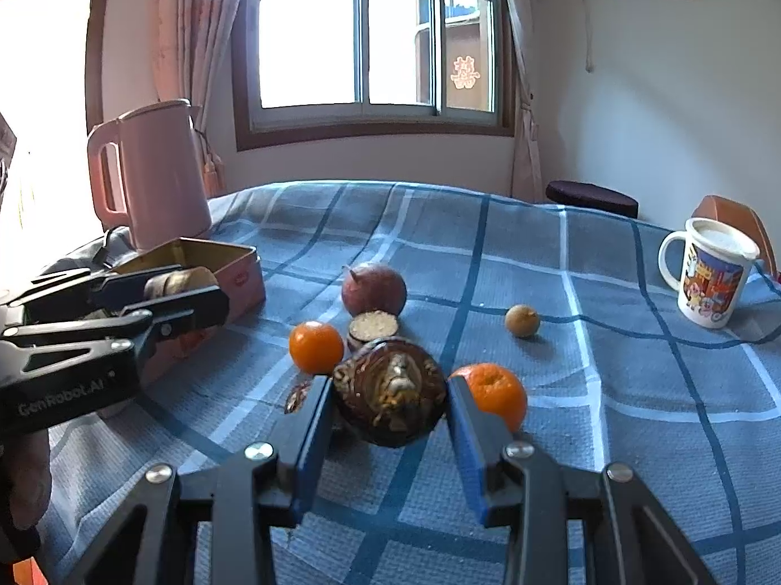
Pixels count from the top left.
### how wide the dark fruit at (392, 389) is? Use cm.
4 cm

